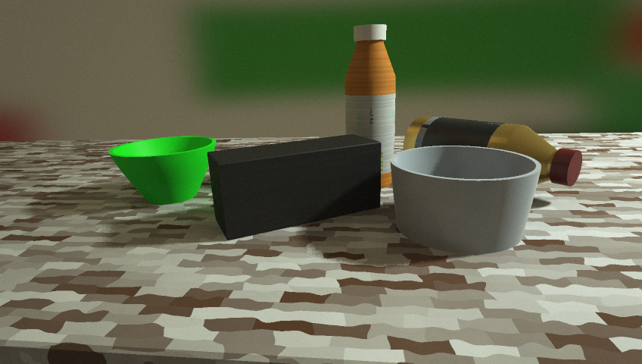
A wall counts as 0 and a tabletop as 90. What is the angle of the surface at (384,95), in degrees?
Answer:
about 1°
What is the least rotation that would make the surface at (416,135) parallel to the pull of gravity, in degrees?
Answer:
about 29°
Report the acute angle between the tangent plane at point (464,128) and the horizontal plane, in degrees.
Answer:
about 33°
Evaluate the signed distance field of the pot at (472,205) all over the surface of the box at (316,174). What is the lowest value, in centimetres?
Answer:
about 1.6 cm
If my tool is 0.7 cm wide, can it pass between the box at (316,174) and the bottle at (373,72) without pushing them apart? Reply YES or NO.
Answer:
YES
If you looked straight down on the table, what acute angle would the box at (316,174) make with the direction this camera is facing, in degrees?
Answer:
about 65°
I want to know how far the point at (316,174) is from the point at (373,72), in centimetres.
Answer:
about 11.9 cm
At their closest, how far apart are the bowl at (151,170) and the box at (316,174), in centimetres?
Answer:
about 4.0 cm
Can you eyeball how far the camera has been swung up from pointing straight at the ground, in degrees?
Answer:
about 73°
